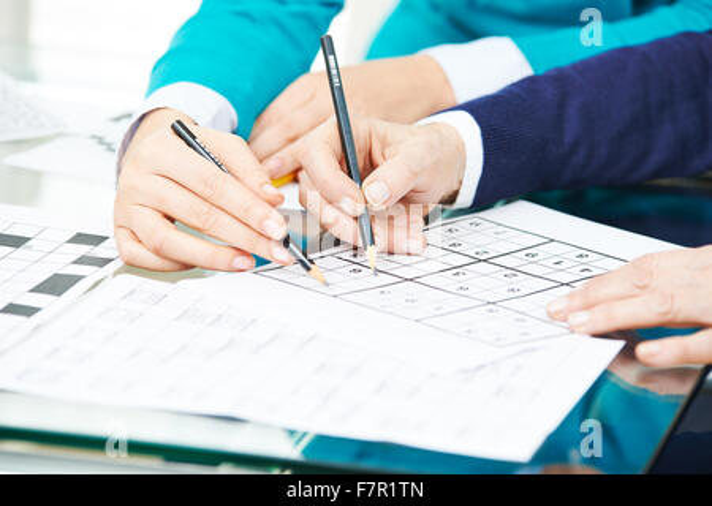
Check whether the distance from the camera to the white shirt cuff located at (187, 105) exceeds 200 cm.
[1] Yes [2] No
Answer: 2
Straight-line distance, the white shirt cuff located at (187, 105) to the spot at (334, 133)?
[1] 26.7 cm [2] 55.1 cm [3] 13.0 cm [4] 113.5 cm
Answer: 3
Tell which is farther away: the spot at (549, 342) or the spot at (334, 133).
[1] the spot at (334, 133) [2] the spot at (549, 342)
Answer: 1
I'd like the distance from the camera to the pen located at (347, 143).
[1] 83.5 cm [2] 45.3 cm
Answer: 1
